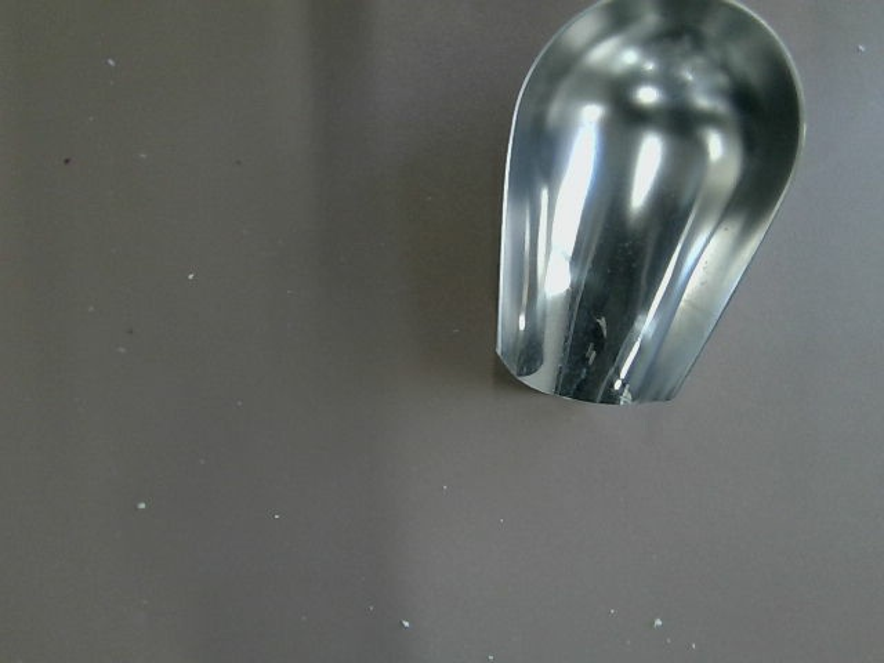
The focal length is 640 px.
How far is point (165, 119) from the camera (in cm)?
25.8
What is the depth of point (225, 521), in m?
0.26
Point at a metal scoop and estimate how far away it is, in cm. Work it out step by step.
Pixel: (649, 207)
Edges: (502, 181), (774, 215)
Span in pixels = √((774 - 502)² + (215 - 181)²) = 274 px
True span ≈ 9.7 cm
Depth = focal length · true span / span in pixels = 640 · 9.7 / 274 = 22.7 cm
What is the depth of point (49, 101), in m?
0.26
